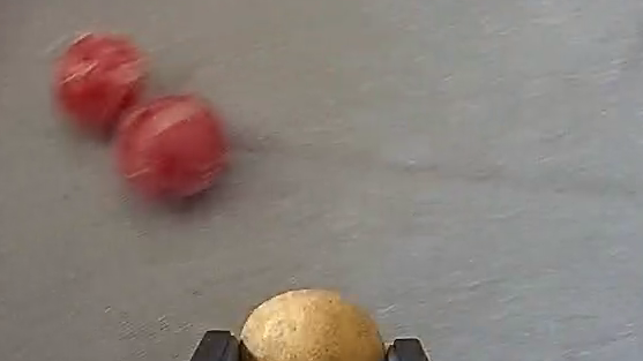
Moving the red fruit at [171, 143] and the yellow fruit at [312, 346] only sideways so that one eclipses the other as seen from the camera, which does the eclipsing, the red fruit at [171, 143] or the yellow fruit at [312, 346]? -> The yellow fruit
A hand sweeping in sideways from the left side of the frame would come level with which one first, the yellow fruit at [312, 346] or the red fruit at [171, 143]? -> The red fruit
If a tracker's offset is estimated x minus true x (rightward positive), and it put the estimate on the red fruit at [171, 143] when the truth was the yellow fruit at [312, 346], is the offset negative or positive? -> Negative
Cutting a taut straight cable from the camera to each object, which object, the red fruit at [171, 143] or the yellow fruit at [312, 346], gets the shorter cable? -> The yellow fruit
